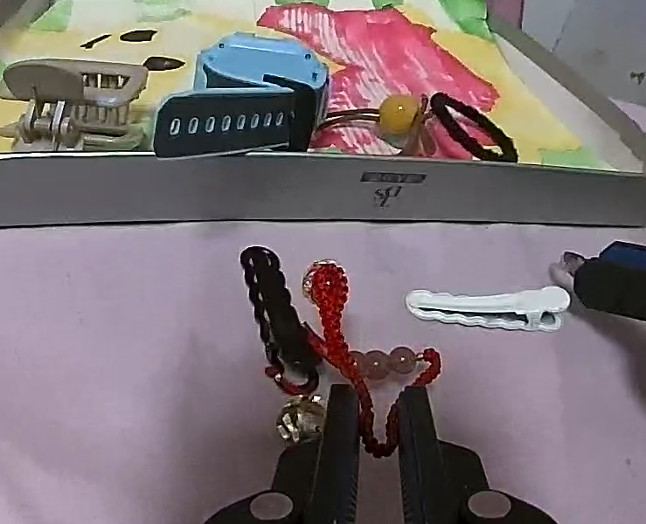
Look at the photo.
the spot at [395, 458] compared to the spot at [121, 306], nearer	the spot at [395, 458]
farther from camera (the spot at [163, 398] vs the spot at [469, 502])	the spot at [163, 398]
range to the spot at [601, 491]	0.134 m
camera range to the spot at [517, 3]	1.324 m
the spot at [295, 159] distance from viewpoint	0.168 m
